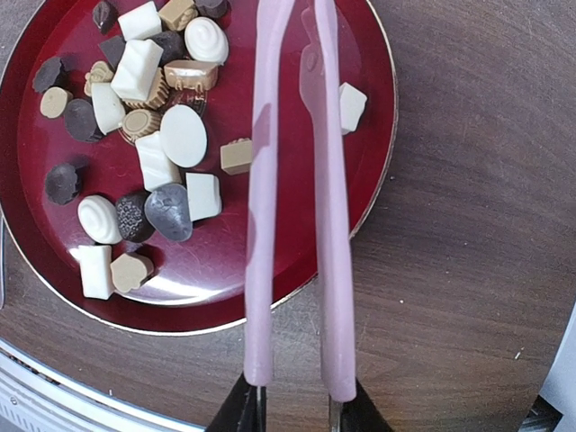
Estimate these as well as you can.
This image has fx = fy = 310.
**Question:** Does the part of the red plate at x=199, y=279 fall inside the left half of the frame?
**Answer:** yes

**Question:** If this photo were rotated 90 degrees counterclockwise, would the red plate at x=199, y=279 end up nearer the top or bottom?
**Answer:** bottom

